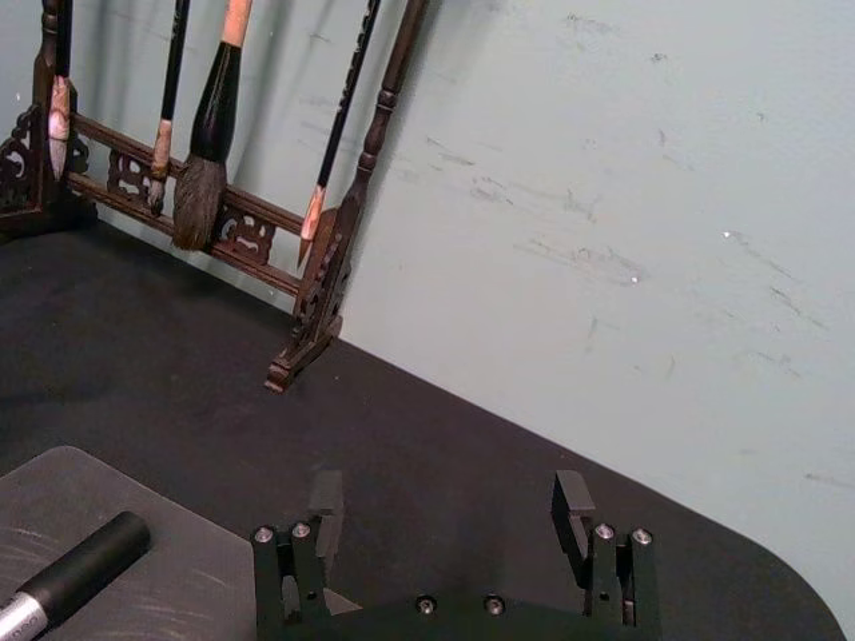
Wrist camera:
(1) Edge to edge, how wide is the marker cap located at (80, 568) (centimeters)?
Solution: The marker cap located at (80, 568) is approximately 2.0 cm in width.
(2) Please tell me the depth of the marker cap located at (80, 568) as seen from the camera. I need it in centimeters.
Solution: The camera is separated from the marker cap located at (80, 568) by 20.6 cm.
